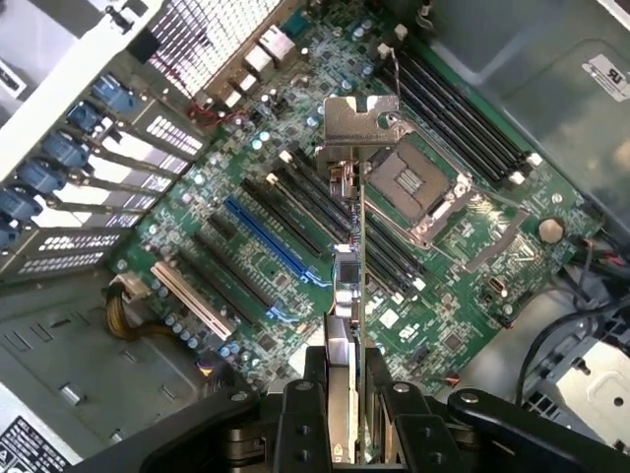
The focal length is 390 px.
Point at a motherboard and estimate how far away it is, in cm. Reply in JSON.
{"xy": [241, 236], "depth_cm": 32.9}
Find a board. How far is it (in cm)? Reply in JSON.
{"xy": [447, 319], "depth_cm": 32.4}
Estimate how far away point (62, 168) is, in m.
0.22
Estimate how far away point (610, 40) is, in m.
0.19
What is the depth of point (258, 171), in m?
0.33
